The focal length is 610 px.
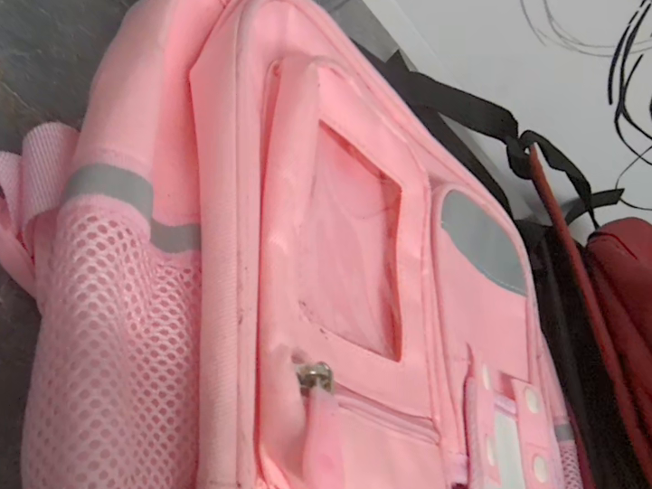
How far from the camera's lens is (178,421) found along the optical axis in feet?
0.484

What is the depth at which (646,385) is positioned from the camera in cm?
44.2

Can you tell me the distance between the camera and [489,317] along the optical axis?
0.334 m

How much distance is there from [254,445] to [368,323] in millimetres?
88

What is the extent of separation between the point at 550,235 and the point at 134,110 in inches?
16.27

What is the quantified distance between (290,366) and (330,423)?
18mm

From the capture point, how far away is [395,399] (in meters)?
0.240

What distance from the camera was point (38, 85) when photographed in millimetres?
203

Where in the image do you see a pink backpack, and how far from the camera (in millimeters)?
(344, 298), 236 millimeters

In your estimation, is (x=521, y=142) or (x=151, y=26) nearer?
(x=151, y=26)

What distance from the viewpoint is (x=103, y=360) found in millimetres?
131

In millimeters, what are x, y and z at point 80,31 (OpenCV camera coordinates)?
(-98, -80, 231)

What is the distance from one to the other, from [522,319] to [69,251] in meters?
0.293

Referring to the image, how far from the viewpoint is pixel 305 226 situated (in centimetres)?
21.6

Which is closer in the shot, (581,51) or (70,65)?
(70,65)

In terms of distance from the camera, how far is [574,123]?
0.696 meters

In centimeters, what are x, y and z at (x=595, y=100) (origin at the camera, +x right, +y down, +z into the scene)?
(24.5, -12.6, 67.7)

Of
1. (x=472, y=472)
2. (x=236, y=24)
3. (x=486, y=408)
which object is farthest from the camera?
(x=486, y=408)
